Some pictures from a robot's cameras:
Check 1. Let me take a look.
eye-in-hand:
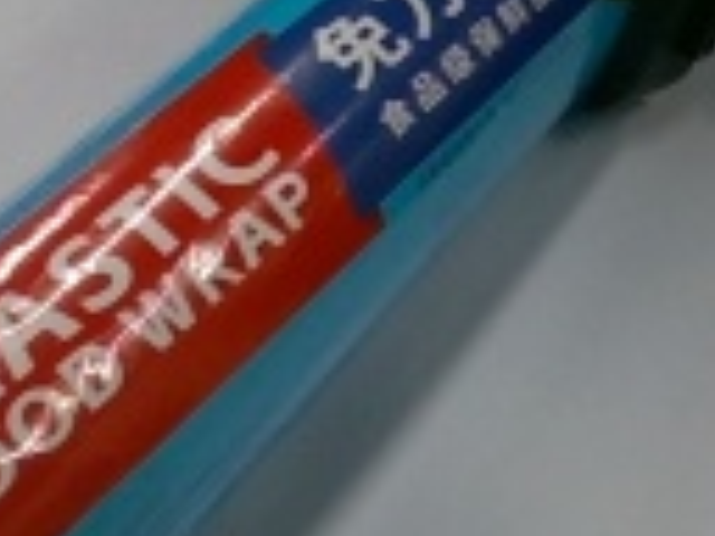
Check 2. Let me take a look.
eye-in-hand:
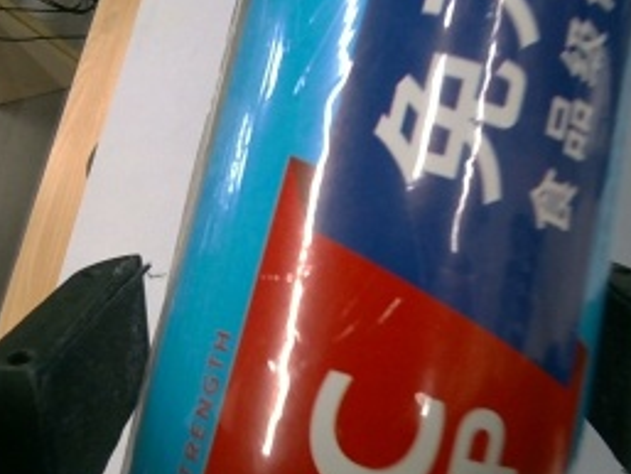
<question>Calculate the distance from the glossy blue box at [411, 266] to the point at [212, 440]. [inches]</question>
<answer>1.4 in</answer>
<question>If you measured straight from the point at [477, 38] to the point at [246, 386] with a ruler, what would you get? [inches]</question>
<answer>2.2 in</answer>
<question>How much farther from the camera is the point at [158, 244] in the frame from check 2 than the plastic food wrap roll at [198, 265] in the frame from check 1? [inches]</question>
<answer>6.3 in</answer>
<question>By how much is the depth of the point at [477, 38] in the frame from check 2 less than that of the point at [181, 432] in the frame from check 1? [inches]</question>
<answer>4.0 in</answer>
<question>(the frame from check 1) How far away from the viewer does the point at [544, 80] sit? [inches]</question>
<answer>9.2 in</answer>
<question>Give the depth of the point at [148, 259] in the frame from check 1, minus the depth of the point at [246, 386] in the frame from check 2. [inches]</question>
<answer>4.1 in</answer>
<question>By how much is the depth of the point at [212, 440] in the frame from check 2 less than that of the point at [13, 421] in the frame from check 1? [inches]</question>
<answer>3.5 in</answer>
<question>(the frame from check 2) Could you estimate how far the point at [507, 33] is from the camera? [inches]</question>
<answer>2.8 in</answer>
